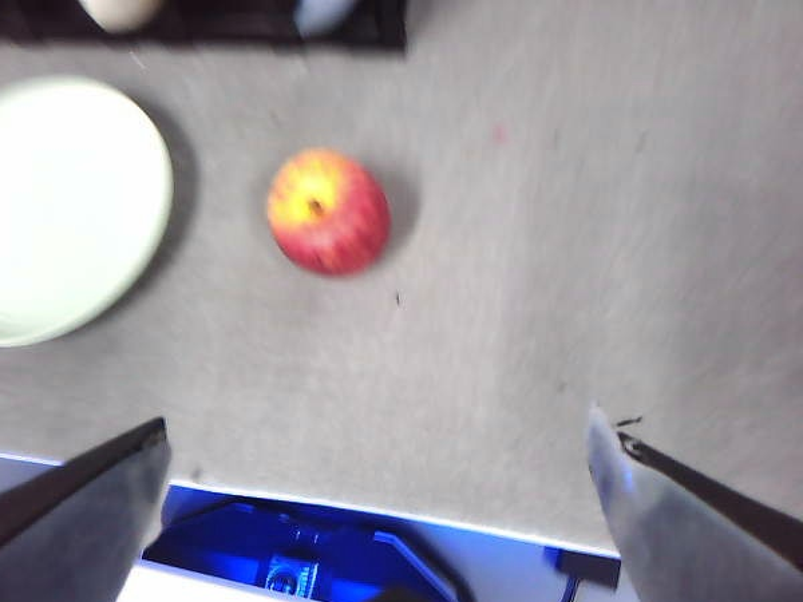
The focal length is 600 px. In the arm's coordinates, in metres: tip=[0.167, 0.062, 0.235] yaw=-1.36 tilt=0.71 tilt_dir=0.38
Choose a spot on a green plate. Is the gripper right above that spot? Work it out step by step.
Green plate: pixel (42, 204)
Going straight down, the gripper lands at: (435, 490)
Gap right in the image ≈ -0.282 m
Gap up in the image ≈ 0.197 m
Image right, in the arm's axes = (cos(yaw), sin(yaw)) = (cos(-1.36), sin(-1.36)) = (0.209, -0.978)
Image up, in the arm's axes = (-sin(yaw), cos(yaw)) = (0.978, 0.209)
Move = gap right × image right + gap up × image up = -0.282 × (0.209, -0.978) + 0.197 × (0.978, 0.209) = (0.134, 0.317) m
New position = tip + move = (0.167, 0.062) + (0.134, 0.317) = (0.301, 0.379) m
Length of the move = √(0.134² + 0.317²) = 0.344 m
Lined up (within 0.02 m)? 0.344 ≥ 0.02, so no
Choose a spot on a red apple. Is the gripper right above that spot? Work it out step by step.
Red apple: pixel (327, 209)
Going straight down, the gripper lands at: (435, 490)
Gap right in the image ≈ -0.056 m
Gap up in the image ≈ 0.149 m
Image right, in the arm's axes = (cos(yaw), sin(yaw)) = (cos(-1.36), sin(-1.36)) = (0.209, -0.978)
Image up, in the arm's axes = (-sin(yaw), cos(yaw)) = (0.978, 0.209)
Move = gap right × image right + gap up × image up = -0.056 × (0.209, -0.978) + 0.149 × (0.978, 0.209) = (0.134, 0.086) m
New position = tip + move = (0.167, 0.062) + (0.134, 0.086) = (0.301, 0.148) m
Length of the move = √(0.134² + 0.086²) = 0.159 m
Lined up (within 0.02 m)? 0.159 ≥ 0.02, so no
